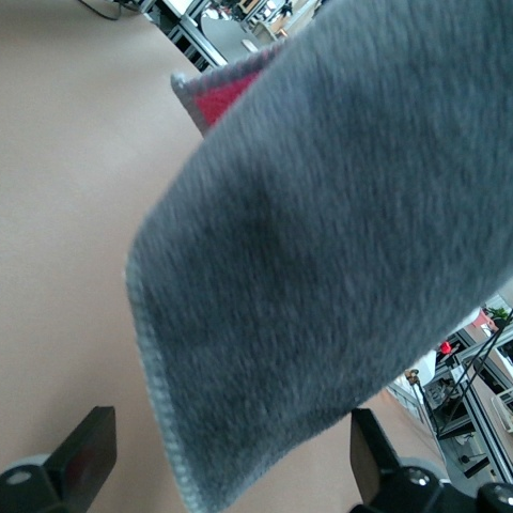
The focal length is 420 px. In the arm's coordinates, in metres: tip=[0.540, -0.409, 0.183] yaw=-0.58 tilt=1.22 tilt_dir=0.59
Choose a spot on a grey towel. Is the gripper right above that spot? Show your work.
Grey towel: at (364, 245)
Going straight down, the gripper lands at: (234, 417)
Error right in the image ≈ -0.028 m (measured in the arm's xy plane; from this camera angle, the point appears right of the landing spot)
Error up in the image ≈ 0.002 m
Image right, in the arm's axes = (cos(yaw), sin(yaw)) = (cos(-0.58), sin(-0.58)) = (0.836, -0.548)
Image up, in the arm's axes = (-sin(yaw), cos(yaw)) = (0.548, 0.836)
Move = error right × image right + error up × image up = -0.028 × (0.836, -0.548) + 0.002 × (0.548, 0.836) = (-0.022, 0.017) m
New position = tip + move = (0.540, -0.409) + (-0.022, 0.017) = (0.518, -0.392) m
Length of the move = √((-0.022)² + 0.017²) = 0.028 m
Lined up (within 0.02 m)? 0.028 ≥ 0.02, so no
